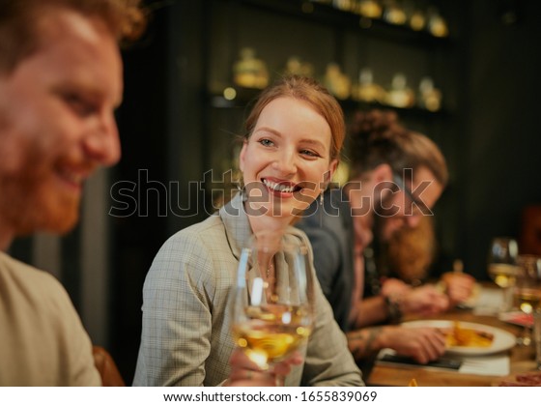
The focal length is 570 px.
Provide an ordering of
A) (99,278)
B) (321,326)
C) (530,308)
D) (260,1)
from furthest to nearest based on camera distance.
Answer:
(260,1)
(99,278)
(530,308)
(321,326)

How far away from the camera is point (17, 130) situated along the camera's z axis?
1.95 feet

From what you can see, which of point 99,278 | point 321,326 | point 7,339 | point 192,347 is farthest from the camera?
point 99,278

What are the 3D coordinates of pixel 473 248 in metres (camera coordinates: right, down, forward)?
(1.19, 0.27, 3.35)

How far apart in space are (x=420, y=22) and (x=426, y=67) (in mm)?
266

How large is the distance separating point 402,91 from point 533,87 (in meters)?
0.83

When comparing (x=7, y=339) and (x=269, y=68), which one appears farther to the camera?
(x=269, y=68)

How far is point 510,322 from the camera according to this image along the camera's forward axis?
1614 millimetres

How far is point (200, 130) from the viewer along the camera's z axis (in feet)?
7.99

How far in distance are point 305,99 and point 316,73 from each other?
1.95 metres

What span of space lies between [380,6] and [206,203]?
2429 mm

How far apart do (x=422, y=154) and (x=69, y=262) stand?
1097 mm

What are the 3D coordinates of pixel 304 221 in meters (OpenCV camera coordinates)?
(0.07, 0.04, 1.10)

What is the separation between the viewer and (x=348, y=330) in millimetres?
1294

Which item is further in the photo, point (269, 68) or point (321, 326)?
point (269, 68)

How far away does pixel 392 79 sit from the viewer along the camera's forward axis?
125 inches

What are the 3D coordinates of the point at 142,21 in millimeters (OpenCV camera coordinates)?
(-174, -246, 780)

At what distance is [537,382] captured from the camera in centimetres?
99

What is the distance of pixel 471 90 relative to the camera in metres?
3.38

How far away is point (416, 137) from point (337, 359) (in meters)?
0.84

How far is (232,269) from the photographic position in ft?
2.81

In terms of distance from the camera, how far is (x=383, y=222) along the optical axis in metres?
1.85
